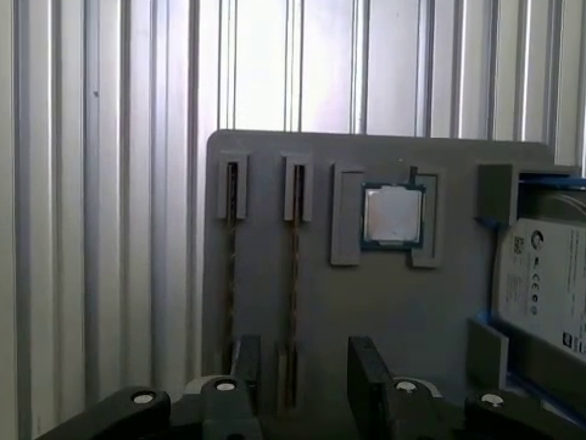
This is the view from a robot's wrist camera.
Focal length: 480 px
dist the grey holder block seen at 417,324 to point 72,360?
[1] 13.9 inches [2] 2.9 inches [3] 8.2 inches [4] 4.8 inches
[3]
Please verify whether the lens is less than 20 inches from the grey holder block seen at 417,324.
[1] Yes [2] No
[1]
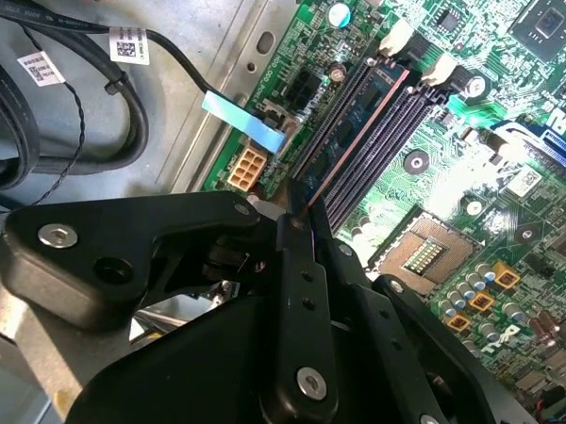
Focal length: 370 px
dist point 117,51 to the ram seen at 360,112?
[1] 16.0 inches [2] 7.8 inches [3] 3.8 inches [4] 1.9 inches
[3]
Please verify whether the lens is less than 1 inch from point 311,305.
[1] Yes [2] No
[2]
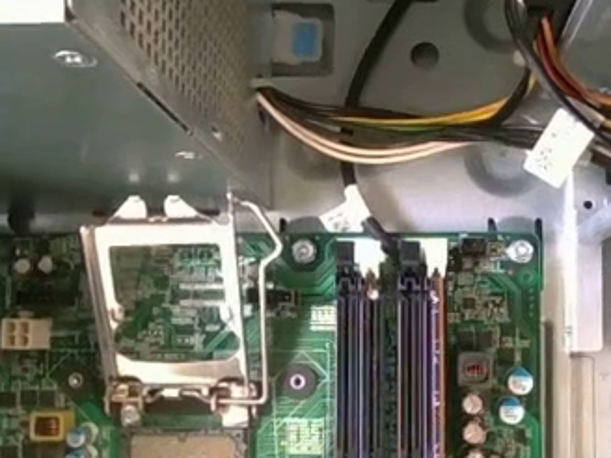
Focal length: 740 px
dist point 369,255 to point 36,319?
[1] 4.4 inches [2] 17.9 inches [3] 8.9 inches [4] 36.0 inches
[1]
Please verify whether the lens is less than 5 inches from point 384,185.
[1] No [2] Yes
[1]
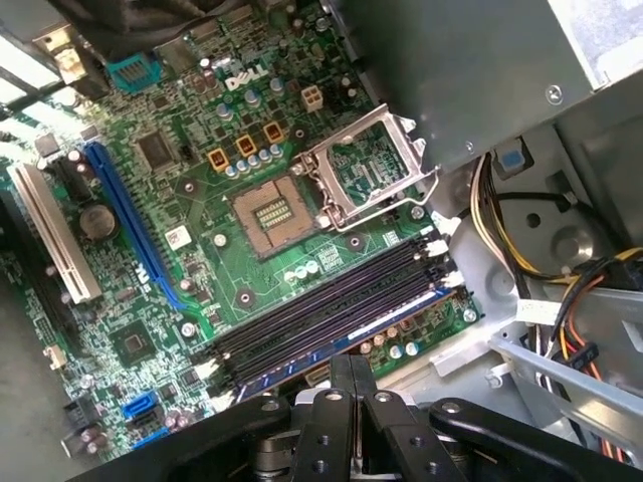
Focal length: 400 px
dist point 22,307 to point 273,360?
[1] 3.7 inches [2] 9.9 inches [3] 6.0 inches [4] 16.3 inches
[3]
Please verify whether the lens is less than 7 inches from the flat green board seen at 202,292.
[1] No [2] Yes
[1]
